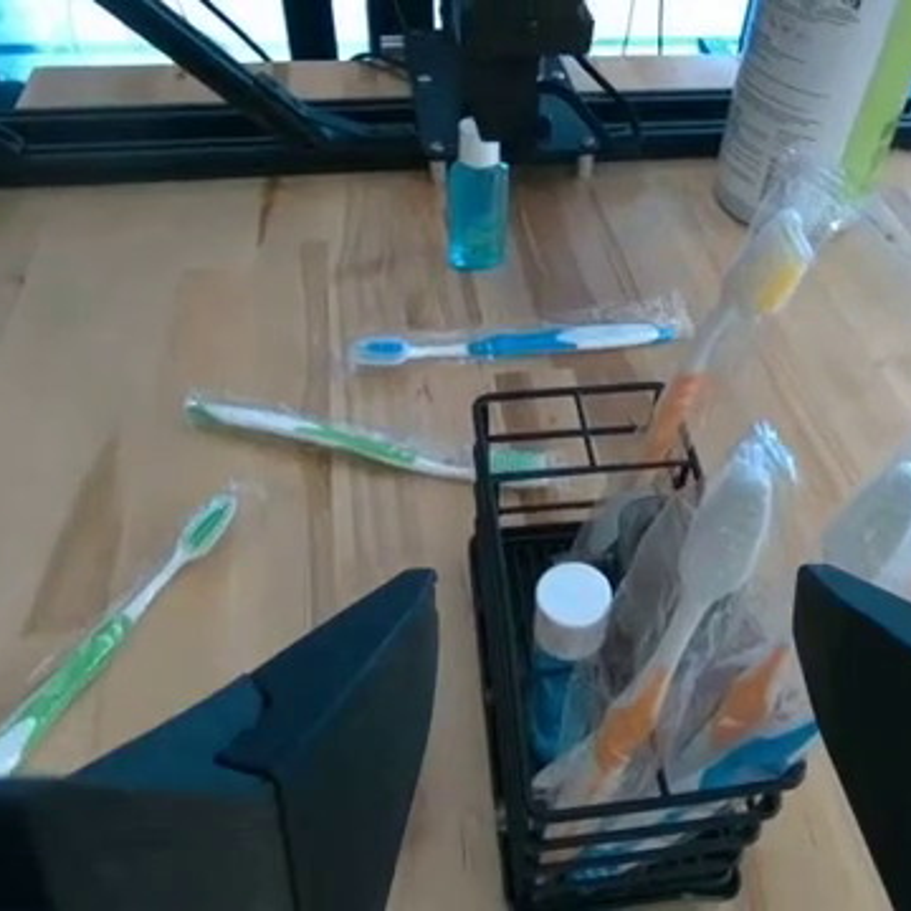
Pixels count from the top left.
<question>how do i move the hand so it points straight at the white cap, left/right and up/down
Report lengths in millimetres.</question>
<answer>6 mm to the left and 70 mm down</answer>
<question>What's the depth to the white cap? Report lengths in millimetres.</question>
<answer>~241 mm</answer>
